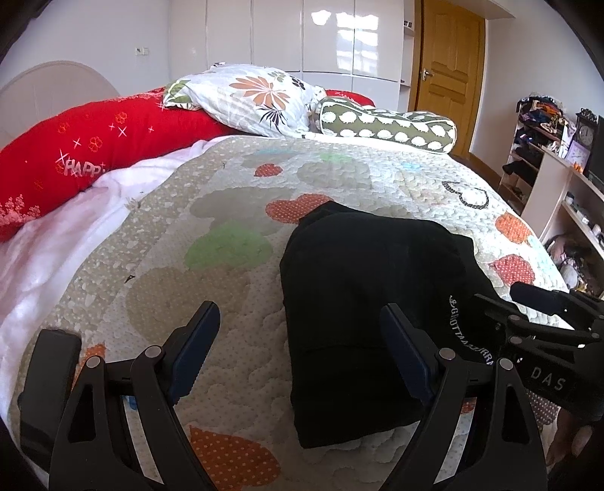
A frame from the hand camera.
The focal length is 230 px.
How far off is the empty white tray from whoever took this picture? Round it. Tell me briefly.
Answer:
I don't see the empty white tray anywhere in the frame.
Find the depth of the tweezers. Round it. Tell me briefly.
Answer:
The camera can't see the tweezers from here.
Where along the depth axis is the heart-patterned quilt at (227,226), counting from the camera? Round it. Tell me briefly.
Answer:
Roughly 11 inches from the viewpoint.
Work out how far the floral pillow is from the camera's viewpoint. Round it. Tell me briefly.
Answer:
Maybe 20 inches.
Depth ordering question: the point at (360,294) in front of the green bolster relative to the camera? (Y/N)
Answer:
Y
